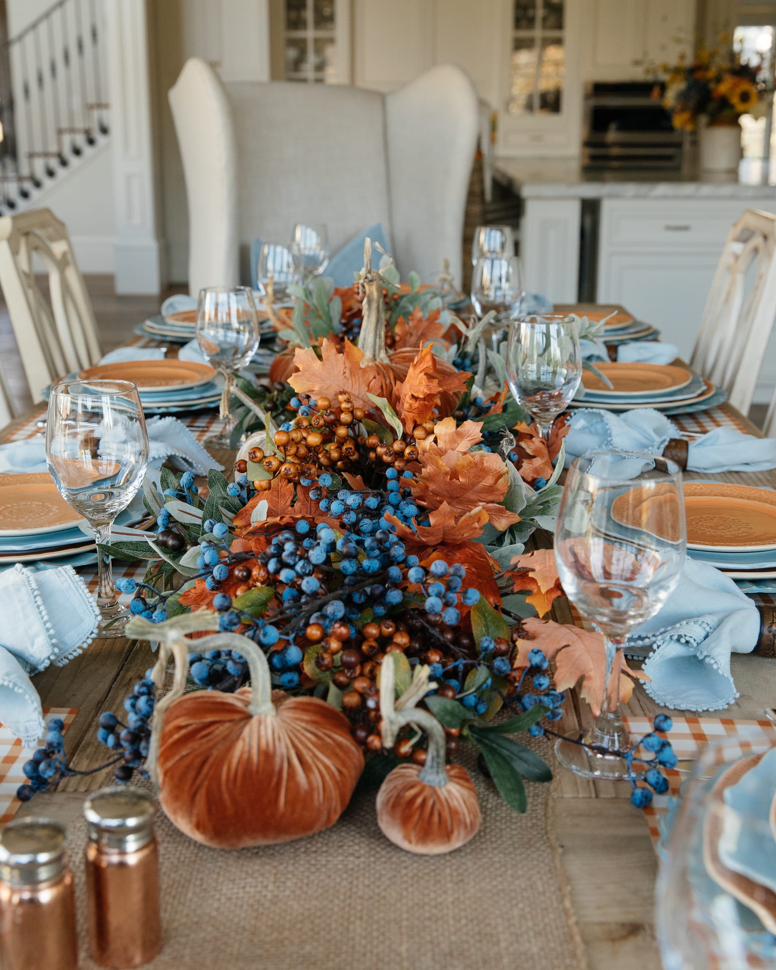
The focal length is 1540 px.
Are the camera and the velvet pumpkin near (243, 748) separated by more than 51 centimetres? yes
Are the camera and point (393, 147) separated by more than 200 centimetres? yes
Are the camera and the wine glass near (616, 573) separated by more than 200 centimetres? no
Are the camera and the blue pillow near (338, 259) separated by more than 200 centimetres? yes
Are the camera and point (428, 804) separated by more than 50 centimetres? yes
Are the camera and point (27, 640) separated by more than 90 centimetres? yes
